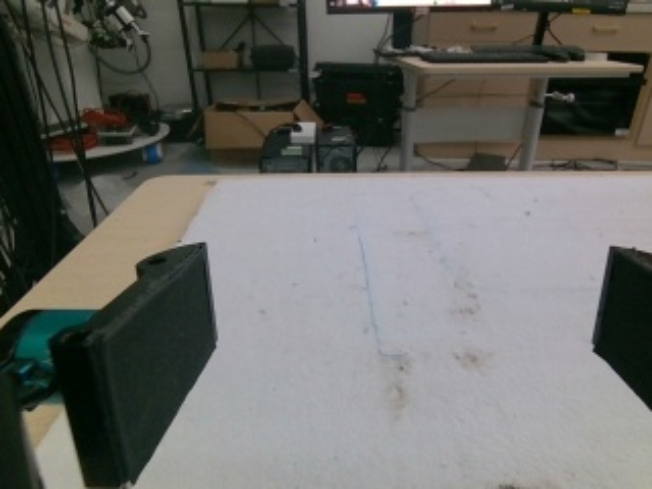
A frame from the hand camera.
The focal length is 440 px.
| distance camera to the spot at (x=259, y=109) | 258.9 cm |
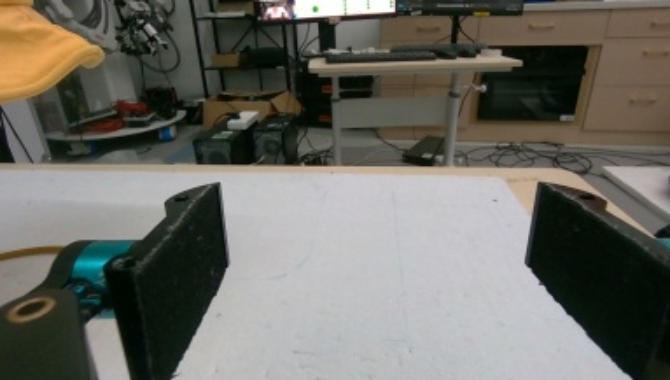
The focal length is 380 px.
| distance camera to the spot at (x=644, y=58) | 218.9 cm |
